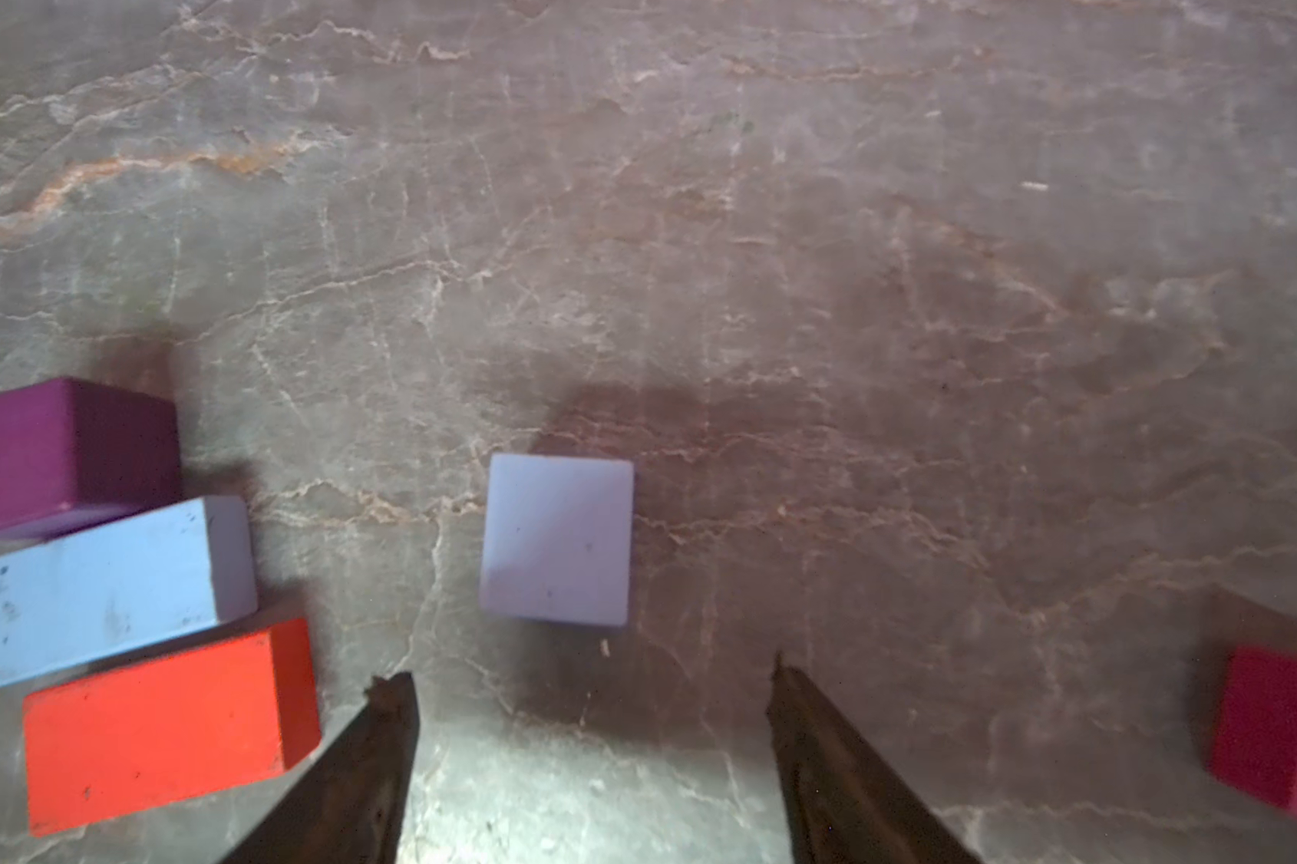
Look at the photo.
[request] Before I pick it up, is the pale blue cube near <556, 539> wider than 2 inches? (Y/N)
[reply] N
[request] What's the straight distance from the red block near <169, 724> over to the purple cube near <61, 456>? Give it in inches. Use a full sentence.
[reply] From the red block near <169, 724> to the purple cube near <61, 456> it is 2.4 inches.
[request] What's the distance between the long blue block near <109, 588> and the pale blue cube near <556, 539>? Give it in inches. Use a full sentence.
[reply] The segment joining the long blue block near <109, 588> and the pale blue cube near <556, 539> has a length of 4.3 inches.
